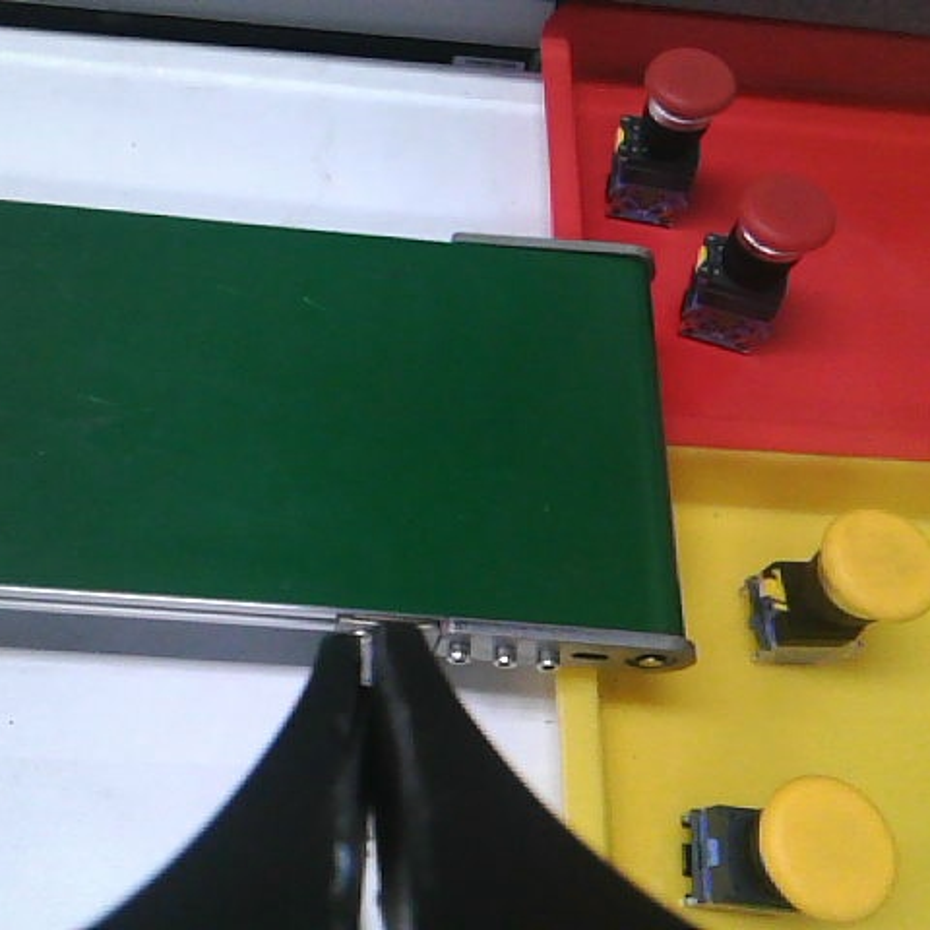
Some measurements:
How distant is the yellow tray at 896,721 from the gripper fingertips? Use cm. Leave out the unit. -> 31.9
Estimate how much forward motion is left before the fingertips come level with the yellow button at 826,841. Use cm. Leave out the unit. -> 11.3
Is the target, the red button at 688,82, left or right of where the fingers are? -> right
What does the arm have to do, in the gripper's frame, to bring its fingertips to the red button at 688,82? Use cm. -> right 13.0, up 7.1, forward 33.3
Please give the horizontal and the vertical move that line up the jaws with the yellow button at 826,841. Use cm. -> right 12.3, down 12.5
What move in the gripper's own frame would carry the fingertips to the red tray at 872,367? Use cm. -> right 22.3, down 4.9, forward 32.1
